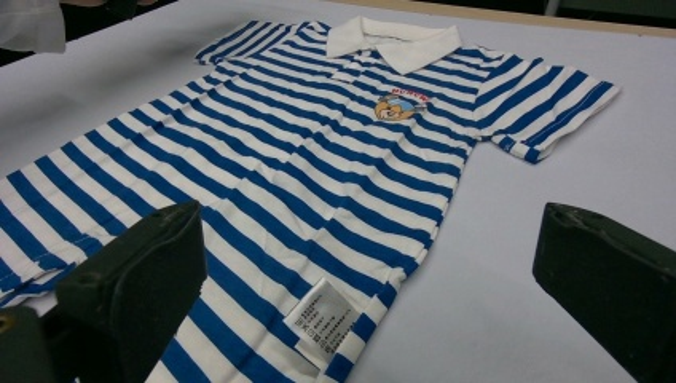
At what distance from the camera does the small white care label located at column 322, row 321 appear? The small white care label located at column 322, row 321 sits about 143 millimetres away.
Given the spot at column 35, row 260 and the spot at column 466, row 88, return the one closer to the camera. The spot at column 35, row 260 is closer to the camera.
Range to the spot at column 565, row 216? Depth: 83 millimetres.
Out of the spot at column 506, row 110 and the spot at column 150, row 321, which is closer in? The spot at column 150, row 321 is in front.
